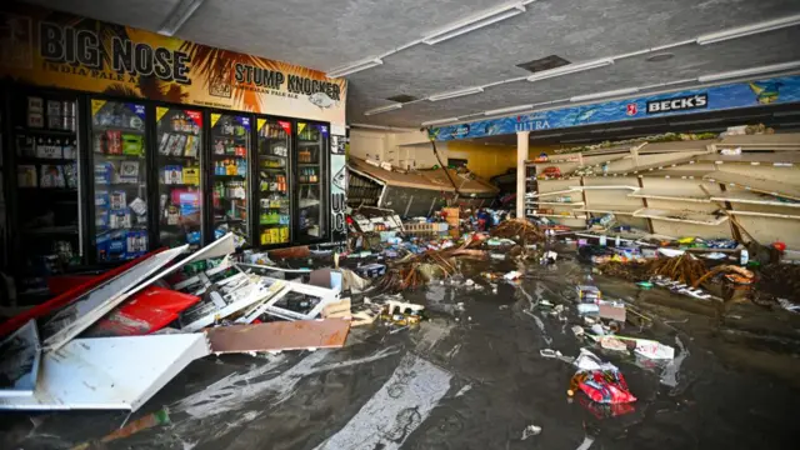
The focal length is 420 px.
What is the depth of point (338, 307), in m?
4.117
